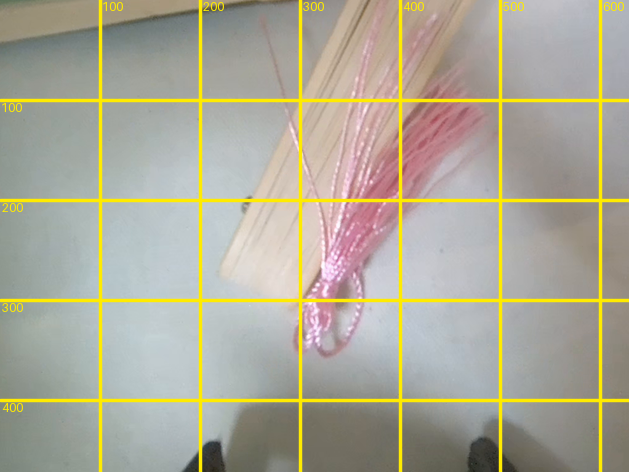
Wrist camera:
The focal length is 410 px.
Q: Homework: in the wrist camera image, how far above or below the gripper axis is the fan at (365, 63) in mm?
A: Around 77 mm up, I think.
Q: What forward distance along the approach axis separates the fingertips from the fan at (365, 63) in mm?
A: Approx. 48 mm.
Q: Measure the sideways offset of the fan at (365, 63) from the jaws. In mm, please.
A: Best guess: 8 mm right.
